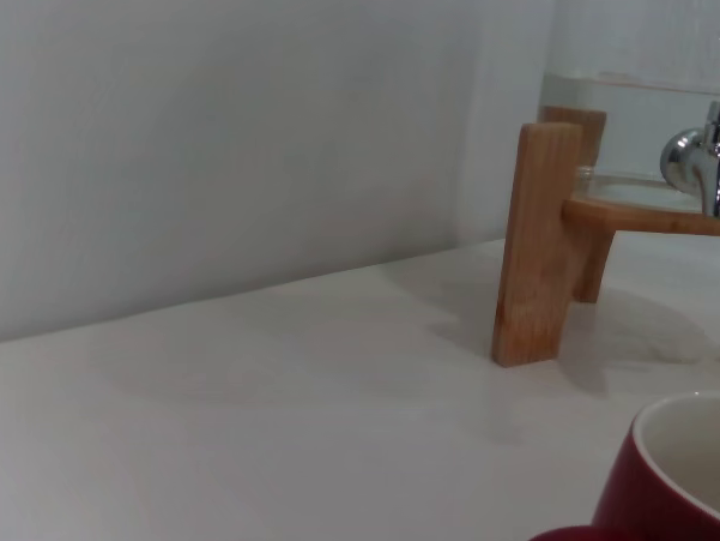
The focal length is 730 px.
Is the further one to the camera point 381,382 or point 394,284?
point 394,284

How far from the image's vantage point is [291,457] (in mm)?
334

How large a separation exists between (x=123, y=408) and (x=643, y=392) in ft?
0.93

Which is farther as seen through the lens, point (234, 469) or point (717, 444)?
point (234, 469)

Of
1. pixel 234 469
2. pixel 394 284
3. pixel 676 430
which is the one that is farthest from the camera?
pixel 394 284

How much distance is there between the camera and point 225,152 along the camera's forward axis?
498mm

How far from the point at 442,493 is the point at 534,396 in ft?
0.37

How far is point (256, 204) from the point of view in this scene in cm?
52.7

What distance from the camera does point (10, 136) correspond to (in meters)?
0.41

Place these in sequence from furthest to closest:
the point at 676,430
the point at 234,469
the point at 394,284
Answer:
the point at 394,284 → the point at 234,469 → the point at 676,430

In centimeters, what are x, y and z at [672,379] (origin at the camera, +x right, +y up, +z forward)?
(18.5, -6.5, 43.8)

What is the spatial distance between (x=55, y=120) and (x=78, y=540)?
0.25 m

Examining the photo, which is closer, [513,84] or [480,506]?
[480,506]

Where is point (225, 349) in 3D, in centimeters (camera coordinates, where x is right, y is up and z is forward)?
(-8.0, -4.7, 43.5)

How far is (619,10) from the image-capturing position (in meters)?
0.47

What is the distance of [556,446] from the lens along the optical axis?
0.36m

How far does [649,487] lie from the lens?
193mm

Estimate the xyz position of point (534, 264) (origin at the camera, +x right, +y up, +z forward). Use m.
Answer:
(0.100, 0.003, 0.420)

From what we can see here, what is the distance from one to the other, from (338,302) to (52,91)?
0.743ft

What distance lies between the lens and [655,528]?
19.0 cm

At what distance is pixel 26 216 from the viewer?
430 mm

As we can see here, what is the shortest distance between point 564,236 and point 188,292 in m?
0.26
